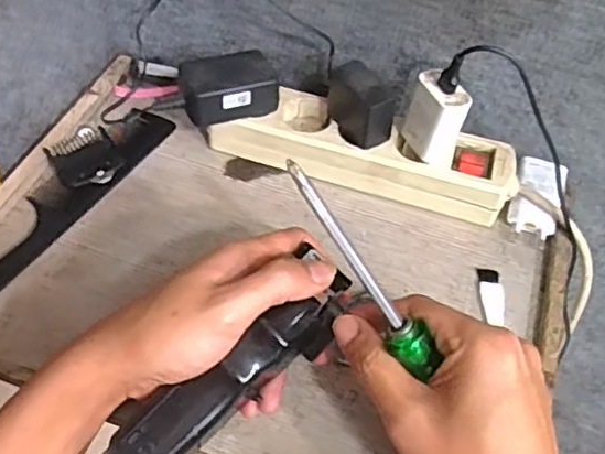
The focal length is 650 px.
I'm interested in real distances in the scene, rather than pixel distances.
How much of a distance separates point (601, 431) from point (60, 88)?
2.225 feet

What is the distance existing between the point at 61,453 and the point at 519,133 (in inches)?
15.24

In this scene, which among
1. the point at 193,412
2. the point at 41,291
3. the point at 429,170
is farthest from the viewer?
the point at 429,170

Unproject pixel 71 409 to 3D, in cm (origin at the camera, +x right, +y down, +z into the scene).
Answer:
(-11.8, 9.3, 33.2)

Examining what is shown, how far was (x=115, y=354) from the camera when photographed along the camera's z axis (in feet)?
1.087

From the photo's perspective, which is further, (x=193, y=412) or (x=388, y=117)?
(x=388, y=117)

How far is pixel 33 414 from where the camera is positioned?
0.326m

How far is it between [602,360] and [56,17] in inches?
23.39

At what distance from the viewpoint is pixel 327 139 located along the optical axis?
0.485 m

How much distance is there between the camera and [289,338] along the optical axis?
35.7cm

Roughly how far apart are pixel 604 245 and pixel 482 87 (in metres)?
0.186

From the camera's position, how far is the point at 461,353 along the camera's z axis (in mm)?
304

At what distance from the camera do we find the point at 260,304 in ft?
1.112

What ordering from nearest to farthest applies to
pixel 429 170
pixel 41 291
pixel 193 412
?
pixel 193 412 → pixel 41 291 → pixel 429 170

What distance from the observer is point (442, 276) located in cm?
46.1

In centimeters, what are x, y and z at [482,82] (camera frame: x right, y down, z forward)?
(13.3, -10.7, 48.6)

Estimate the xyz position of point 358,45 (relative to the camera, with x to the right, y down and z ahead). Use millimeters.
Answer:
(42, -137, 496)

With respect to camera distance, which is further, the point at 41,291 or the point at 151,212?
the point at 151,212

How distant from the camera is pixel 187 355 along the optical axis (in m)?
0.334

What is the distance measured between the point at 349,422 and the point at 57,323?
194 millimetres

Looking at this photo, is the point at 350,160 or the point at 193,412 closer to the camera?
the point at 193,412

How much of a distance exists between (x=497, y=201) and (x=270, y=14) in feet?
0.721

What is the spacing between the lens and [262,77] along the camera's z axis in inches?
18.49
